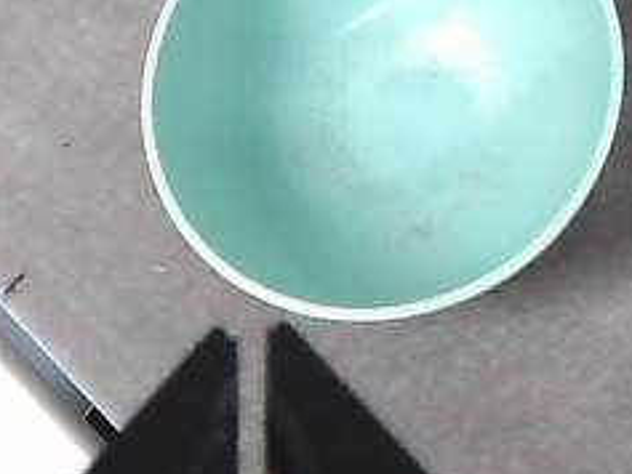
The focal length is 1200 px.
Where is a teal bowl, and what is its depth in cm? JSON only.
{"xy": [380, 83], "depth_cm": 34.4}
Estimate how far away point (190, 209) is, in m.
0.29
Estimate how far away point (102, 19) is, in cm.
38.9
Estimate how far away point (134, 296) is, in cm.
35.6
